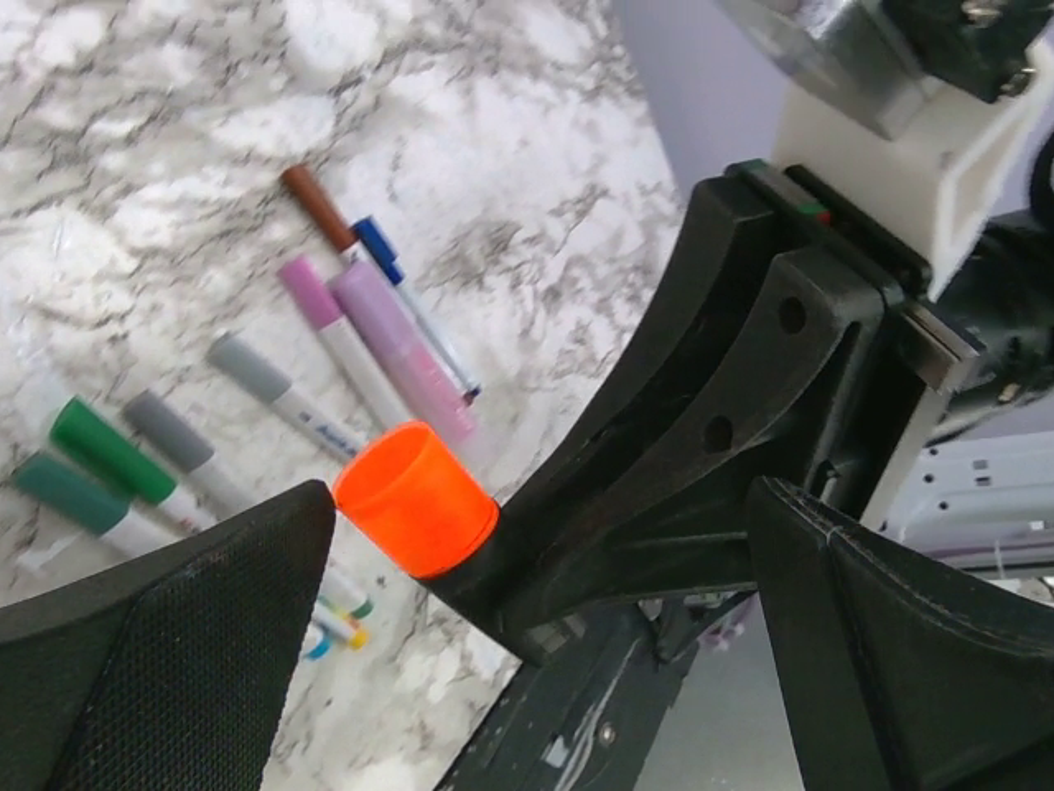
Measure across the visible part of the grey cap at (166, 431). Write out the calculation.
Physical span ≈ 3.0 cm
Opposite edges: (135, 399), (200, 465)
Span in pixels = √((200 - 135)² + (465 - 399)²) = 93 px
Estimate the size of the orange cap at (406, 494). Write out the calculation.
Physical span ≈ 3.6 cm
Opposite edges: (366, 447), (464, 560)
Span in pixels = √((464 - 366)² + (560 - 447)²) = 150 px
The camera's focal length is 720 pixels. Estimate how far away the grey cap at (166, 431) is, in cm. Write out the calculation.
Depth = focal length · physical span / span in pixels = 720 · 3.0 / 93 = 23.2 cm
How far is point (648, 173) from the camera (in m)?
0.653
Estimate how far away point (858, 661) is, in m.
0.095
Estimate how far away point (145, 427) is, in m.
0.242
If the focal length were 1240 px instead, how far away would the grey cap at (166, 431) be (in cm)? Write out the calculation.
Depth = focal length · physical span / span in pixels = 1240 · 3.0 / 93 = 40.0 cm
